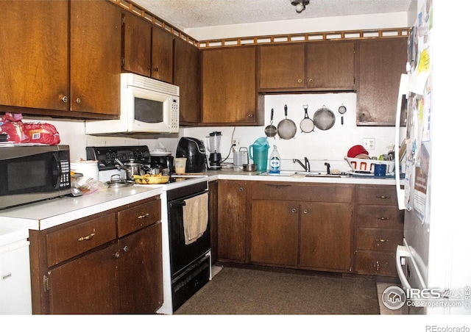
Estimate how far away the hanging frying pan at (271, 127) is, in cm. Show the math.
Edges: (271, 109), (274, 136)
True size ≈ 28.7 cm
Size in pixels = √((274 − 271)² + (136 − 109)²) = 27 px
Focal length ≈ 380 px
Depth = focal length × true size / size in pixels = 380 × 28.7 / 27 = 403.9 cm
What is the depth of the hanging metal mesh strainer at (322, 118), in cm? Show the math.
Edges: (324, 105), (324, 130)
True size ≈ 24.6 cm
Size in pixels = 130 − 105 = 25 px
Depth = focal length × true size / size in pixels = 380 × 24.6 / 25 = 373.9 cm
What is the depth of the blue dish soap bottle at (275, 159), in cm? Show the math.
Edges: (275, 144), (274, 173)
True size ≈ 28.2 cm
Size in pixels = √((275 − 274)² + (173 − 144)²) = 29 px
Depth = focal length × true size / size in pixels = 380 × 28.2 / 29 = 369.5 cm
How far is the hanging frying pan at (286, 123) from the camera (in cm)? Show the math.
Edges: (287, 106), (278, 135)
True size ≈ 30.1 cm
Size in pixels = √((287 − 278)² + (135 − 106)²) = 30 px
Depth = focal length × true size / size in pixels = 380 × 30.1 / 30 = 381.3 cm
